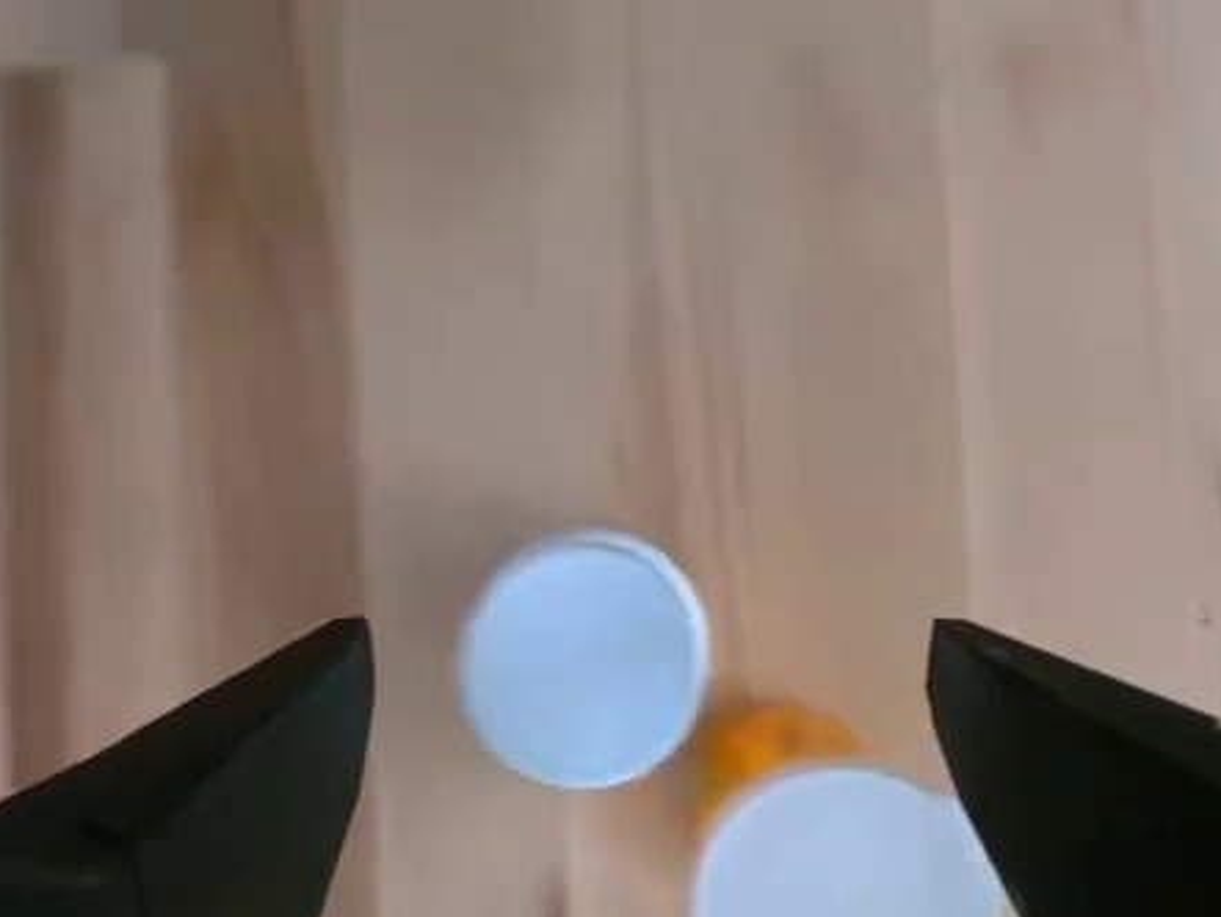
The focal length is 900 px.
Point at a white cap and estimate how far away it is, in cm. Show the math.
Position in the image: (584, 647)
Edges: (462, 658), (705, 658)
Size in pixels = 705 - 462 = 243 px
True size ≈ 3.5 cm
Depth = focal length × true size / size in pixels = 900 × 3.5 / 243 = 13.0 cm
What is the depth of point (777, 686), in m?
0.196
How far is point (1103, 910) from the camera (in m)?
0.076
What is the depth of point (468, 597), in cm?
20.2
